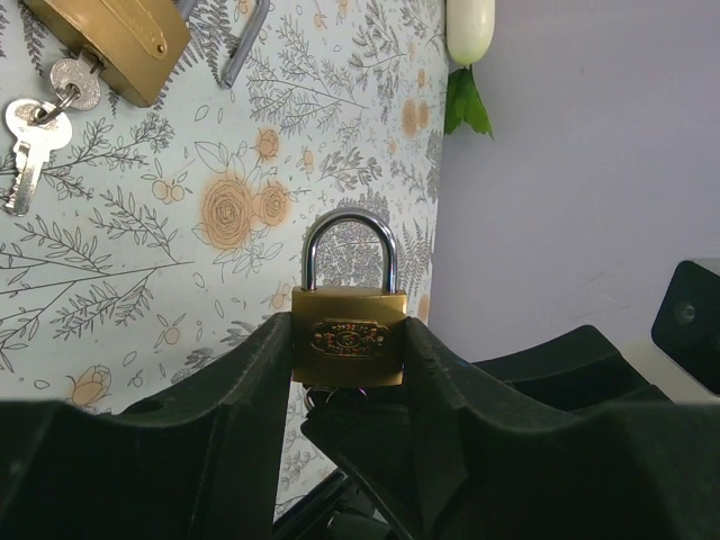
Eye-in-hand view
What width must the gripper clear to close on the brass padlock at (345,326)? No need to be exact. -> 0.04 m.
The length of the brass padlock at (345,326) is what? No need to be exact. -> 0.06 m.
distance camera the silver shackle
No need to be exact. -> 0.14 m.
Which is nearest the camera out of the key at (38,140) and the brass padlock at (345,326)? -> The brass padlock.
